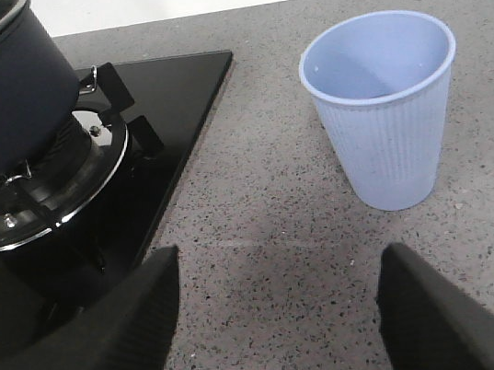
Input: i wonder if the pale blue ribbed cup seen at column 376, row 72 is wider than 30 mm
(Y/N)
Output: Y
